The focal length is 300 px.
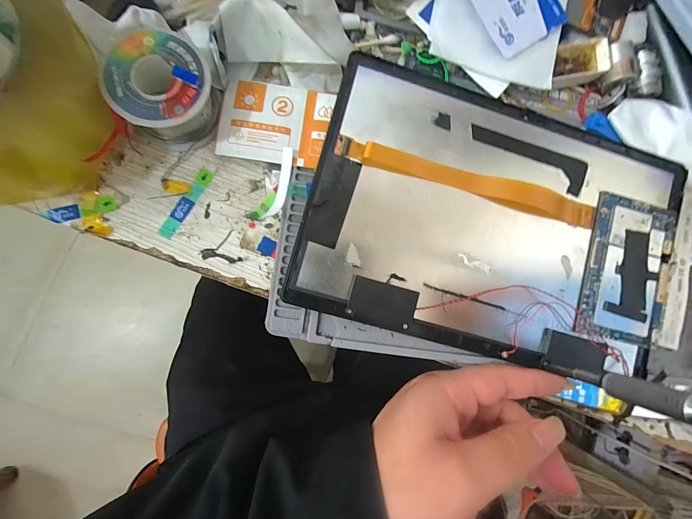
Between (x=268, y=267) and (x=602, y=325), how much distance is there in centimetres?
21.5

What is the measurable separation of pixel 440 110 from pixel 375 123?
0.141ft

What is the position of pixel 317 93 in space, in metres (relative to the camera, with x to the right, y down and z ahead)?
(-0.018, -0.105, 0.192)

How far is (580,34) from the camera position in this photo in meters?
0.207

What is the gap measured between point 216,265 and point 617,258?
0.833 ft

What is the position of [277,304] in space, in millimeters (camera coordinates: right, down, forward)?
(-42, 28, 184)

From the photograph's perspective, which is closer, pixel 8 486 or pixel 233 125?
pixel 233 125

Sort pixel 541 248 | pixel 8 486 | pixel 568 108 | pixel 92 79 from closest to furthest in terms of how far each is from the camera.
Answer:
pixel 92 79 < pixel 541 248 < pixel 568 108 < pixel 8 486

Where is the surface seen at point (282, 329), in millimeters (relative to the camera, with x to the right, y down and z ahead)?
(-39, 43, 185)

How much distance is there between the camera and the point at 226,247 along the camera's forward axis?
18.5 cm

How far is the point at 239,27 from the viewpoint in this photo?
0.174 m

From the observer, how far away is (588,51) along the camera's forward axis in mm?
207

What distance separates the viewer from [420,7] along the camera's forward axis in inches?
7.71

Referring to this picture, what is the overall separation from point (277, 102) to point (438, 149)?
0.346 feet

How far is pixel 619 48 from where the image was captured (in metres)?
0.207

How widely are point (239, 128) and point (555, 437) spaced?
9.81 inches

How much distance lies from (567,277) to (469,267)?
0.218ft

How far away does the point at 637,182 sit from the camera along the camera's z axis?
20.0cm

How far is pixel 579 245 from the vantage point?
0.635 ft

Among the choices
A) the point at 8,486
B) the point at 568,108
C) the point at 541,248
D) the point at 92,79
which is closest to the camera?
the point at 92,79

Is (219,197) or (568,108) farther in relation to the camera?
(568,108)

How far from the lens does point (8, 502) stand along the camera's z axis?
750 millimetres

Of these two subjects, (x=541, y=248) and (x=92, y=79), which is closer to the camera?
(x=92, y=79)
